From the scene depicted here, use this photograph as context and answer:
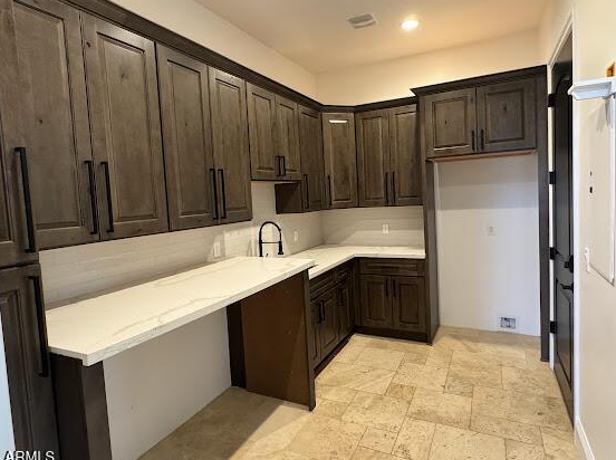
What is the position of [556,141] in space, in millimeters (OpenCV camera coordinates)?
(1824, -653, 2606)

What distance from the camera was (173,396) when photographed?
8.21 feet

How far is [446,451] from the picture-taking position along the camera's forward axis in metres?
2.16

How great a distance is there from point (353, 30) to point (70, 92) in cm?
248

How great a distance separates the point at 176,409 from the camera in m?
2.53

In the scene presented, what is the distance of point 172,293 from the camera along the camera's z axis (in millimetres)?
1931

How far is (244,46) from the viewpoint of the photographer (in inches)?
124

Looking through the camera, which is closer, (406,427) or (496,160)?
(406,427)

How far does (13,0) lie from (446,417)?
318 centimetres

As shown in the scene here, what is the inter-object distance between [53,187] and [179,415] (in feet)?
5.90

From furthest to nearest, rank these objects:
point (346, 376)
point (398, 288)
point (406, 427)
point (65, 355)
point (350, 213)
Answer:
point (350, 213) → point (398, 288) → point (346, 376) → point (406, 427) → point (65, 355)

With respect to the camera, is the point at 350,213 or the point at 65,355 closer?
the point at 65,355

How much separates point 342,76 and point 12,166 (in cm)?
370

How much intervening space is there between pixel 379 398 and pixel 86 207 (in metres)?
2.33

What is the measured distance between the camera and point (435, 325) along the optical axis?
3800 mm

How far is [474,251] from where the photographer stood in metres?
3.77

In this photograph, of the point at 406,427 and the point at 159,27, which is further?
the point at 406,427

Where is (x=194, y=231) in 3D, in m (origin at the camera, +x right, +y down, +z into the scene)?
(-0.84, 0.01, 2.69)

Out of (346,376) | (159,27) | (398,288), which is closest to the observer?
(159,27)

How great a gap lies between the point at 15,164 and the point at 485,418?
114 inches

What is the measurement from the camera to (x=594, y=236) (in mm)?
1661

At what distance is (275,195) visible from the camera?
3576 millimetres

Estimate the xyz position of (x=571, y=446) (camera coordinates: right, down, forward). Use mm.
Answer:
(1556, 1270, 2143)
